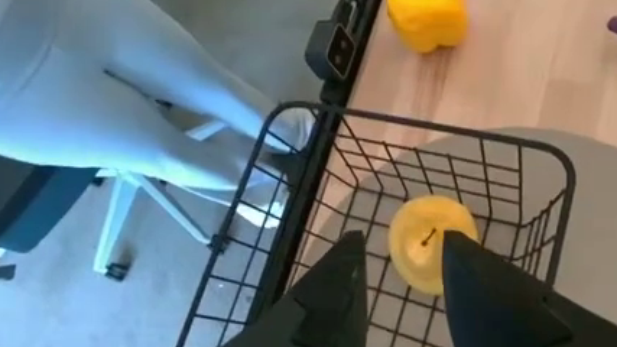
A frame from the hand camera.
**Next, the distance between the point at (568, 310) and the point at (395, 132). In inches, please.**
Best guess: 15.6 inches.

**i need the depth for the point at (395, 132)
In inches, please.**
It's about 17.8 inches away.

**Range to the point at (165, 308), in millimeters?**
1233 millimeters.

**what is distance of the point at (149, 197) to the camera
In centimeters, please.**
137.0 centimeters.

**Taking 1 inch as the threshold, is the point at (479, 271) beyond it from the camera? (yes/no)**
yes

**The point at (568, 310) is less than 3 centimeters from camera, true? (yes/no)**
no

